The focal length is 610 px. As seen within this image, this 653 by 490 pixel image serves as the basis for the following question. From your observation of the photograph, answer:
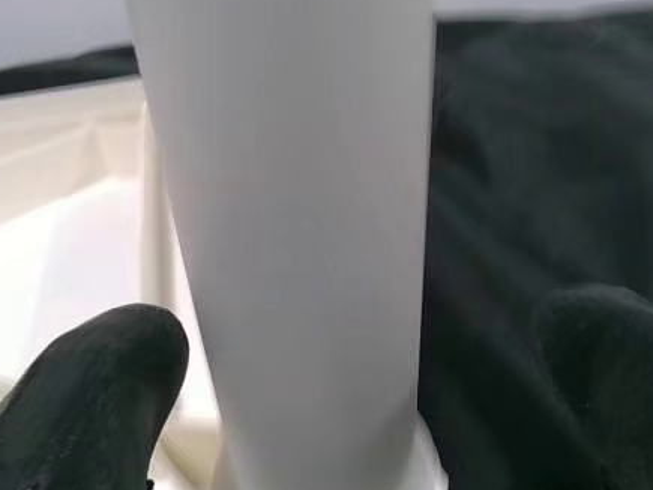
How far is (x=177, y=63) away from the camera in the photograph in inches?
2.48

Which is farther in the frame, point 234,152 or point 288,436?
point 288,436

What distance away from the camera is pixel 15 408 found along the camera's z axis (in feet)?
0.204

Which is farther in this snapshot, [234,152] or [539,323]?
[539,323]

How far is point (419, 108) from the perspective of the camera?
0.214 ft

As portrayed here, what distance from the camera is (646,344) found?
0.253 ft

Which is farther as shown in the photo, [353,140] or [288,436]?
[288,436]

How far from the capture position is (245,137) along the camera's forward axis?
64mm

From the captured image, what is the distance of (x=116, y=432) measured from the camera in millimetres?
71

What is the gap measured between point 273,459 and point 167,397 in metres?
0.021

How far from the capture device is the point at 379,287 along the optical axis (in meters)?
0.074

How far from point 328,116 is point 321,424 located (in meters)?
0.045

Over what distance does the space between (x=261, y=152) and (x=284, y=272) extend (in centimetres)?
1.6

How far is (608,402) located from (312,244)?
1.75 inches

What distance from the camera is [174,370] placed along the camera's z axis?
8.7 cm

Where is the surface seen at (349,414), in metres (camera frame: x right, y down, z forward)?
(0.003, 0.023, 0.084)

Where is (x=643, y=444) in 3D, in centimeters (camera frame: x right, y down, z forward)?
(3.8, 2.4, 7.2)

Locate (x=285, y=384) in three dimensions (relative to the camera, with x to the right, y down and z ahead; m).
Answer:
(-0.006, 0.019, 0.082)

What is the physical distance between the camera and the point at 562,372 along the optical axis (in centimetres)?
9.0
